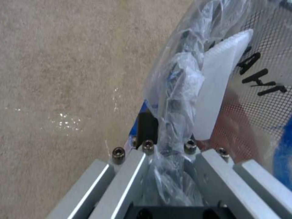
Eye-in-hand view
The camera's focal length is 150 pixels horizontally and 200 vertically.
Checking the point at (83,163) against the point at (251,26), the farther from the camera turns out to be the point at (83,163).
The point at (159,38) has a depth from the camera of 58.0 centimeters.
Between the point at (40,209) and the point at (261,136), the one lying at greater depth is the point at (40,209).
Along the camera's viewing axis, the point at (107,125) is 40.8 centimeters out.
As far as I can tell, the point at (269,130) is 18.8 centimeters from the camera.
The segment joining the point at (251,26) and the point at (83,163) has a length of 37.0 centimeters.
